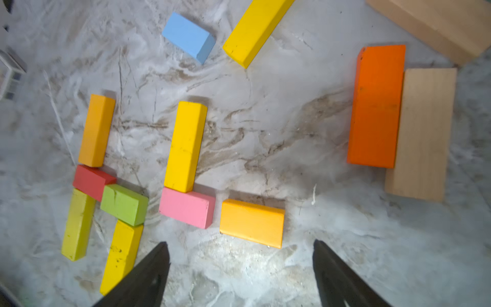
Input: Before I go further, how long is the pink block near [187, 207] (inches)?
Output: 2.4
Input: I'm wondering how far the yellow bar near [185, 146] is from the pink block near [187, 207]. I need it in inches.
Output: 2.4
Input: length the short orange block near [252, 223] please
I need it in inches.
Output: 2.3
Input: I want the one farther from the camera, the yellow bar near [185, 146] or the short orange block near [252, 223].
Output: yellow bar
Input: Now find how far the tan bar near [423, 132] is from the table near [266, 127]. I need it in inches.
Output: 4.7
